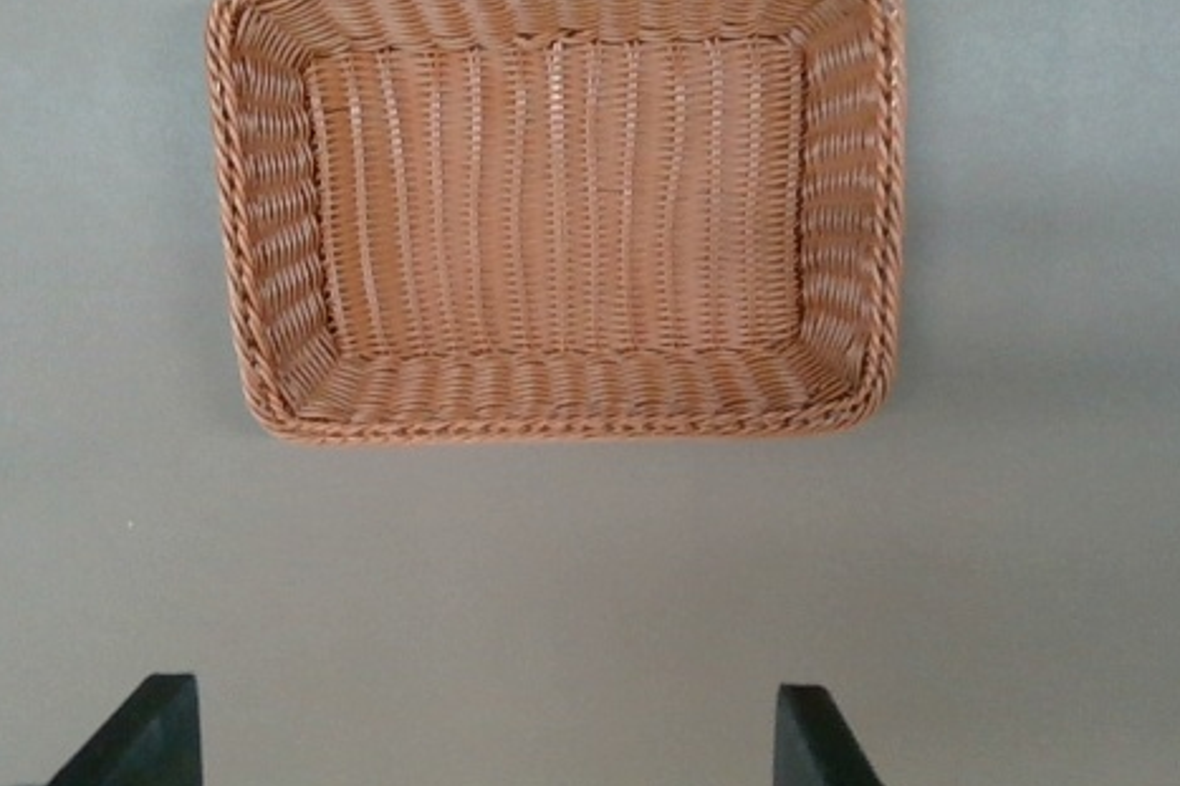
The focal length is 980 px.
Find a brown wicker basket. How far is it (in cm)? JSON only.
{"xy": [552, 193], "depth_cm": 55.2}
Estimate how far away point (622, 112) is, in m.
0.542
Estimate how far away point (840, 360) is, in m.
0.533
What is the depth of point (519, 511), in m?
0.598
